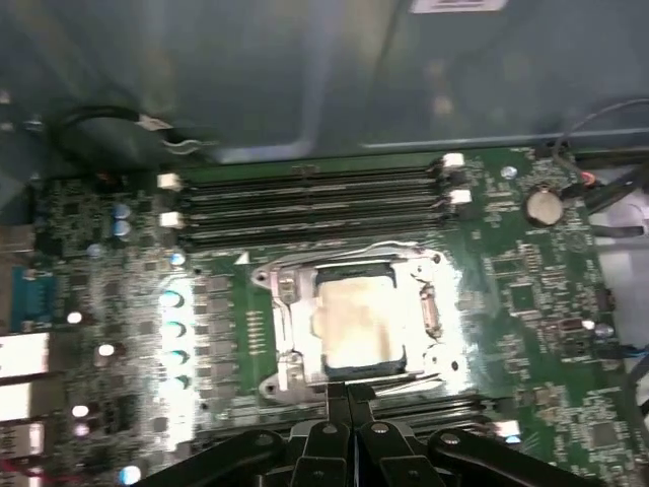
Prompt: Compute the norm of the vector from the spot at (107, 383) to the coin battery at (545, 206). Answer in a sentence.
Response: The direct distance between the spot at (107, 383) and the coin battery at (545, 206) works out to 25 centimeters.

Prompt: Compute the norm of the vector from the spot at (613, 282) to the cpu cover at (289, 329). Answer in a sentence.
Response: The direct distance between the spot at (613, 282) and the cpu cover at (289, 329) works out to 20 centimeters.

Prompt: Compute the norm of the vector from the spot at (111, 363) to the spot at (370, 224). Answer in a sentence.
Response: The direct distance between the spot at (111, 363) and the spot at (370, 224) works out to 15 centimeters.

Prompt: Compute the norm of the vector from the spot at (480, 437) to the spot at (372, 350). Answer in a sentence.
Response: The direct distance between the spot at (480, 437) and the spot at (372, 350) works out to 9 centimeters.

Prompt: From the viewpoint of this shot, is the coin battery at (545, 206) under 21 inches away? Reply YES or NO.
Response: YES

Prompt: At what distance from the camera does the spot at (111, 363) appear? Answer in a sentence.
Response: From where the picture was taken, the spot at (111, 363) is about 19 centimeters away.

